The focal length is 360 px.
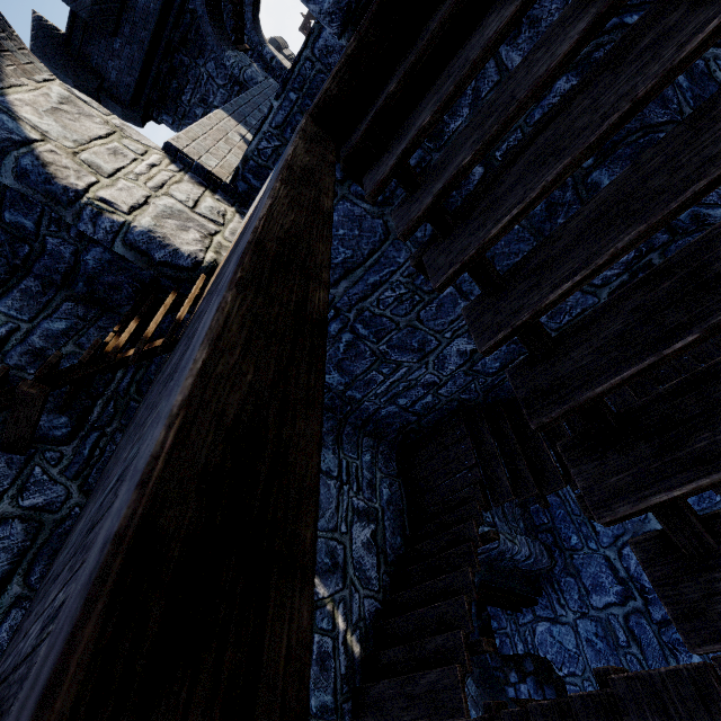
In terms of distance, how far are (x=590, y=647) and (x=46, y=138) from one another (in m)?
12.3

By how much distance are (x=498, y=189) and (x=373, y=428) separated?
5.91 meters

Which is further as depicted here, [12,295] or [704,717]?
[12,295]

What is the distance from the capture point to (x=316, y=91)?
5.21 metres

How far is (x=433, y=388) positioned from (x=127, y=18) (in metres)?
15.0

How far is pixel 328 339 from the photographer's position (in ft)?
18.8

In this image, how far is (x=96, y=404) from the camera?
4.29 meters

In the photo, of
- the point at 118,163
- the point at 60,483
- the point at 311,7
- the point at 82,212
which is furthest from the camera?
the point at 118,163

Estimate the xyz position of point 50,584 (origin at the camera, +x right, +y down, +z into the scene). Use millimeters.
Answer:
(-1791, 1290, 2080)

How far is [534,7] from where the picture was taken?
322 cm

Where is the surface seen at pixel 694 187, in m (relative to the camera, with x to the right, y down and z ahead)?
(1.08, -0.56, 1.17)

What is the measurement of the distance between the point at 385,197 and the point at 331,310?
68.9 inches

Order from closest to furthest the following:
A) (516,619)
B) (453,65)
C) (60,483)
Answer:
(453,65), (60,483), (516,619)

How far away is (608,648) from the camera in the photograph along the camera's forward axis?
7211 mm

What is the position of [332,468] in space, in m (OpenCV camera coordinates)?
(-0.47, 1.83, 6.12)

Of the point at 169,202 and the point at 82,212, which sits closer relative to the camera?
the point at 82,212

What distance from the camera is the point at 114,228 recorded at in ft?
13.7

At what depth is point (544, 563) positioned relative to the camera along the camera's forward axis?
8383 mm

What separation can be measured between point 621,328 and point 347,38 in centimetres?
362

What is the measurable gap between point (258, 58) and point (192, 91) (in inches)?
319

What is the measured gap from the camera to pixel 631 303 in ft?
4.45

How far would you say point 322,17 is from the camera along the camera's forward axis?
3.10 metres

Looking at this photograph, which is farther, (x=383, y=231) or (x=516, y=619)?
(x=516, y=619)
